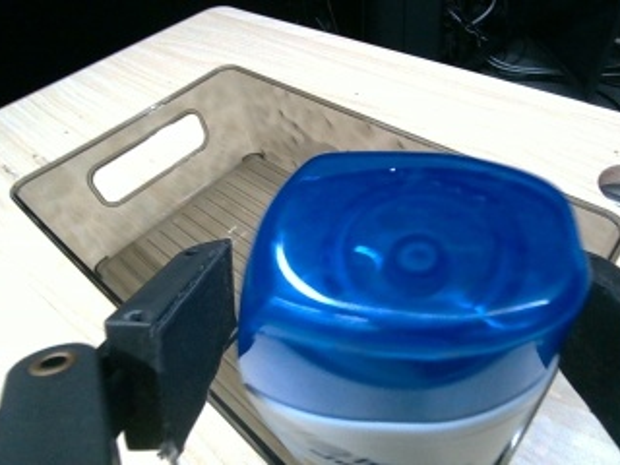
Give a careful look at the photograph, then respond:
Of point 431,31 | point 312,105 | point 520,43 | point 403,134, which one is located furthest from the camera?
point 520,43

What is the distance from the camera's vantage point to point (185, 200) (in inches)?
12.63

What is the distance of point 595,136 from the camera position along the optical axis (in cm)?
30.4

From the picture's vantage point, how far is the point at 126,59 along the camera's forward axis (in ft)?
1.67

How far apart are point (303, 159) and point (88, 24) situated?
2.489ft

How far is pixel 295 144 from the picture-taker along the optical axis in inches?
12.06

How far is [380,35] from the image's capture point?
1.33 meters

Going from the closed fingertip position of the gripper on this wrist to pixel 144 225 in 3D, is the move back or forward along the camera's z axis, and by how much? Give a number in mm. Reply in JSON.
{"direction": "forward", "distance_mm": 194}

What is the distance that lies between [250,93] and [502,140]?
194 mm

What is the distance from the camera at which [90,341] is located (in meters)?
0.26

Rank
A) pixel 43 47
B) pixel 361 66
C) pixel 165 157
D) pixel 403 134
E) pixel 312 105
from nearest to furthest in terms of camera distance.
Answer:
pixel 403 134, pixel 312 105, pixel 165 157, pixel 361 66, pixel 43 47

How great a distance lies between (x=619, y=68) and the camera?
152.3cm

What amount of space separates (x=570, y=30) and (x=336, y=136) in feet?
4.42

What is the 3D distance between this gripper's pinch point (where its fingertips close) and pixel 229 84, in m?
0.23

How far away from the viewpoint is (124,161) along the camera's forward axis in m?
0.37

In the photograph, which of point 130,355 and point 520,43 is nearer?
point 130,355

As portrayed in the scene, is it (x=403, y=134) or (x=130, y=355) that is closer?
(x=130, y=355)

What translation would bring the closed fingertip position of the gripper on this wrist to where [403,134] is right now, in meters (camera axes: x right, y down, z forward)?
(0.033, -0.059, 0.112)

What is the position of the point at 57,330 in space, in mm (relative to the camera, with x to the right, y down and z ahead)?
(-153, 59, 267)

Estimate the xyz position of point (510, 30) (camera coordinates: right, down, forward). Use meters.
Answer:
(0.718, -0.725, 1.447)

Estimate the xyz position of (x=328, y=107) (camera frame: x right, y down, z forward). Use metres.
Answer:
(0.012, -0.075, 0.254)

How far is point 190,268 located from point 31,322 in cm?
24.9

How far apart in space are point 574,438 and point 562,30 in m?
1.47

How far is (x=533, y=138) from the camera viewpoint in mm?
313

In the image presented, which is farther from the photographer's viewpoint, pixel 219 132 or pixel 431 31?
pixel 431 31

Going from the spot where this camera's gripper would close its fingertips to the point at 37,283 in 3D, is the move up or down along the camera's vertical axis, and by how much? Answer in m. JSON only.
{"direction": "down", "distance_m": 0.028}

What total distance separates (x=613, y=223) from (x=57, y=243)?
0.24 m
